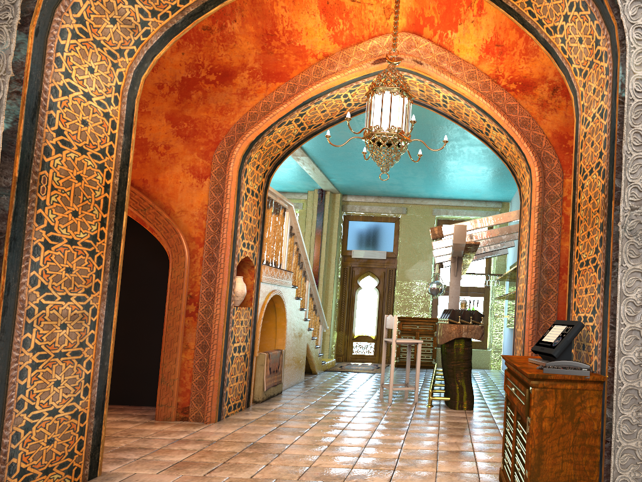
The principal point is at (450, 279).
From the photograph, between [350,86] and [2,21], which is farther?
[350,86]

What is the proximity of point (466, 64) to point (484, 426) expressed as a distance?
4.44m

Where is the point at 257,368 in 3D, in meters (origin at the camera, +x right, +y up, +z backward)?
(-2.72, -1.28, -7.63)

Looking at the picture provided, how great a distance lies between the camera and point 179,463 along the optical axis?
4.57 metres

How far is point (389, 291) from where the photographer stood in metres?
14.3

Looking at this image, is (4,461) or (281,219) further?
(281,219)

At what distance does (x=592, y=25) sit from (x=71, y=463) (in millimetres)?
4711

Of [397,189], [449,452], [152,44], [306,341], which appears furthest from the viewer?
[397,189]

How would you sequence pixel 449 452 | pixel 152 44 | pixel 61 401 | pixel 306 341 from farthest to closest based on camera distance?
1. pixel 306 341
2. pixel 449 452
3. pixel 152 44
4. pixel 61 401

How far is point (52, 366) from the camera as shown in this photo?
141 inches

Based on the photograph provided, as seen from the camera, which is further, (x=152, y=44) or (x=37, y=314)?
(x=152, y=44)

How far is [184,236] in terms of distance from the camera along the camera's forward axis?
6.36 meters

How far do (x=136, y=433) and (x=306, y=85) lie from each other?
431cm

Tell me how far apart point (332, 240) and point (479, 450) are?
9493mm

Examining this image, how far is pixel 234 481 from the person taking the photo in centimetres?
415

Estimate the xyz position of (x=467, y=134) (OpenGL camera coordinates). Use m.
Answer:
(0.26, 2.46, -9.10)

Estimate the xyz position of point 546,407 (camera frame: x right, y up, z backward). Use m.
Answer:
(0.59, -0.76, -3.18)

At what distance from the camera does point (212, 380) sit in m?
6.17

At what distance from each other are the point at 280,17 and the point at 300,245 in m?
4.19

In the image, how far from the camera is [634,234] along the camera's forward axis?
3083mm

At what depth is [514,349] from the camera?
285 inches

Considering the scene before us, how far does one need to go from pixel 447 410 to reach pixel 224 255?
371 centimetres

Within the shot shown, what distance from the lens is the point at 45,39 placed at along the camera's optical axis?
3.35 metres
